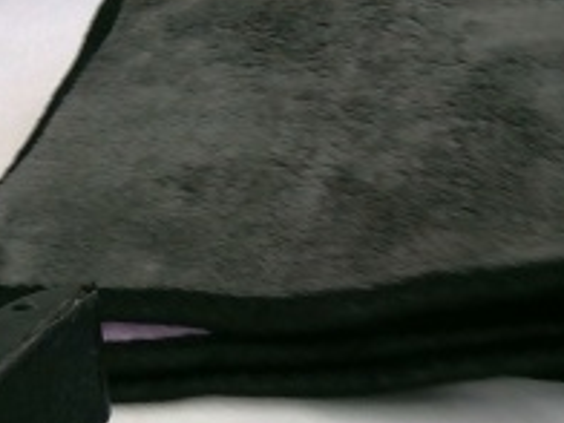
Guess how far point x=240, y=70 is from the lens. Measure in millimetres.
220 mm
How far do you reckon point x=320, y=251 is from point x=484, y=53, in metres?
0.084 m
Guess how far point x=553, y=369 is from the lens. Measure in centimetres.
12.7 cm
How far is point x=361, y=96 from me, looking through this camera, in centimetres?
19.2 cm
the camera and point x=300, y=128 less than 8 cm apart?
No
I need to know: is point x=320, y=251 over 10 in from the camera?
No
